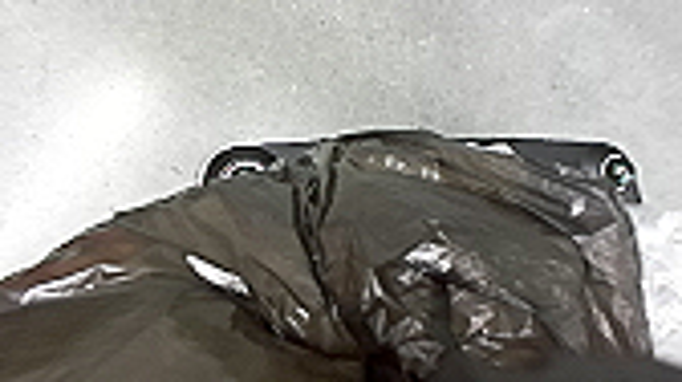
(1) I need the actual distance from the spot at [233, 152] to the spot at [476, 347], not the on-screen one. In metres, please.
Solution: 0.355 metres.
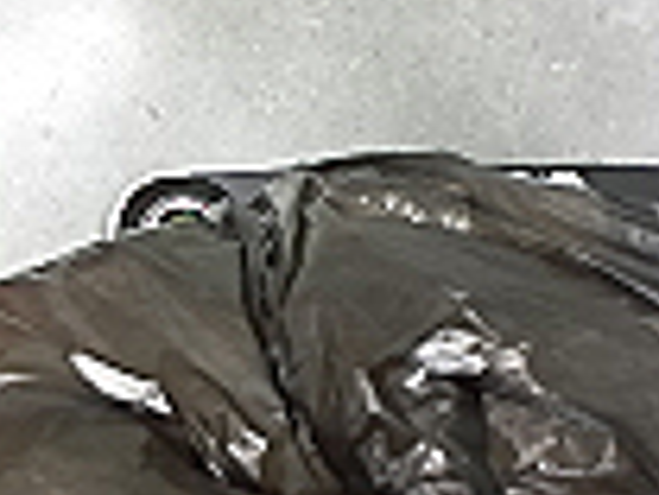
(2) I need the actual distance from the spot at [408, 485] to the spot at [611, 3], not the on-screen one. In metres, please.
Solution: 1.010 metres.
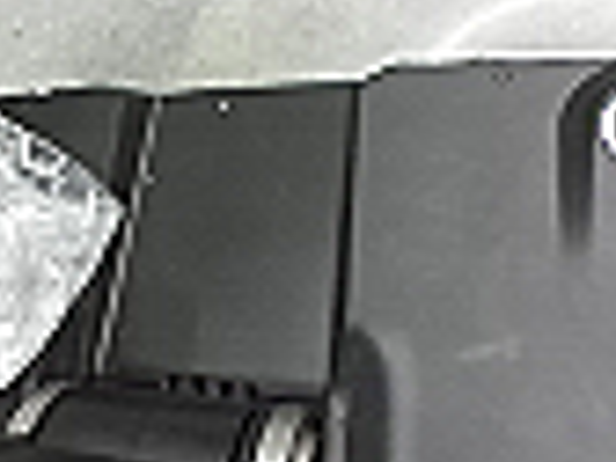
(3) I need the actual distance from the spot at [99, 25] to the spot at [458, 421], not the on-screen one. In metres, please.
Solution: 0.695 metres.
